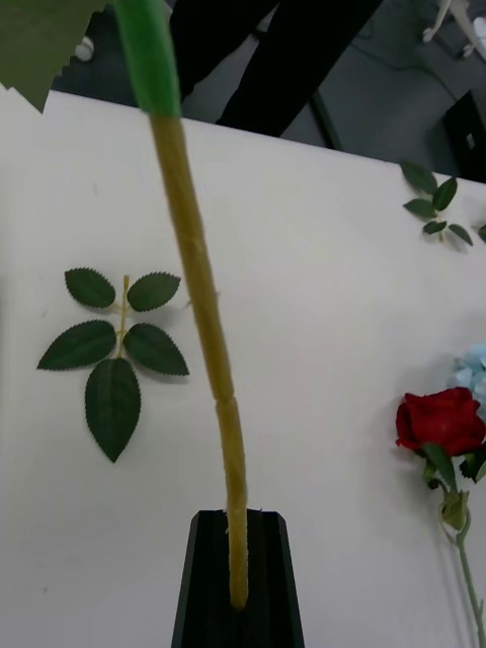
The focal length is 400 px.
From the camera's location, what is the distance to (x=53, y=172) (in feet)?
1.142

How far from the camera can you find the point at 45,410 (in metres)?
0.284

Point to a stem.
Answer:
(197, 305)

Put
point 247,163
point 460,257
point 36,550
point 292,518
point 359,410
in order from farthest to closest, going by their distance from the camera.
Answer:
point 460,257
point 247,163
point 359,410
point 292,518
point 36,550

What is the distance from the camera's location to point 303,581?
12.61 inches

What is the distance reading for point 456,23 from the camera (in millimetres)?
2859

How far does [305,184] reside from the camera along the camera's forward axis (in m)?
0.482

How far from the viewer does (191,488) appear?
1.014 ft

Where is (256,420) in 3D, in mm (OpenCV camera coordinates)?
(14, 85, 351)

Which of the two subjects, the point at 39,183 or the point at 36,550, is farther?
the point at 39,183

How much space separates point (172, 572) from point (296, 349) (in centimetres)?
21.6

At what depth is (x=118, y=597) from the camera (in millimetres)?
265

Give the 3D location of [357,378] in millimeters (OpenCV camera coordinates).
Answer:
(122, 56, 415)

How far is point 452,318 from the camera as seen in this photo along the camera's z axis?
514 mm

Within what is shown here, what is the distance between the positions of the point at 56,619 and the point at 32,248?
26.3cm

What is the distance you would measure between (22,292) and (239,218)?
22.1 cm

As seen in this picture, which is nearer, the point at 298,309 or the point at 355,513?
the point at 355,513

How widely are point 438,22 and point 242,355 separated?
126.67 inches
